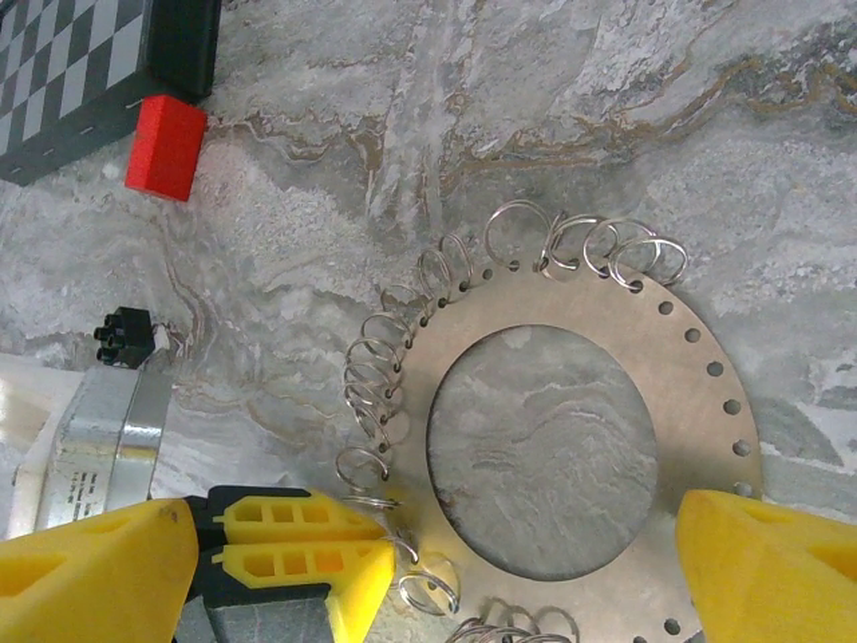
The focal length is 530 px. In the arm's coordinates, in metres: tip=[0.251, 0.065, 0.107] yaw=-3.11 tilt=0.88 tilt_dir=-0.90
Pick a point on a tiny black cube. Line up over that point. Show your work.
Tiny black cube: at (126, 335)
Spot straight below the gripper: (605, 481)
Offset right in the image ≈ -0.293 m
Offset up in the image ≈ 0.083 m
Image right, in the arm's axes = (cos(yaw), sin(yaw)) = (cos(-3.11), sin(-3.11)) = (-1.000, -0.032)
Image up, in the arm's axes = (-sin(yaw), cos(yaw)) = (0.032, -1.000)
Move = offset right × image right + offset up × image up = -0.293 × (-1.000, -0.032) + 0.083 × (0.032, -1.000) = (0.296, -0.074) m
Target = tip + move = (0.251, 0.065) + (0.296, -0.074) = (0.547, -0.009) m
Distance to move = √(0.296² + (-0.074)²) = 0.305 m
Lined up to begin with (within 0.02 m)? 0.305 ≥ 0.02, so no
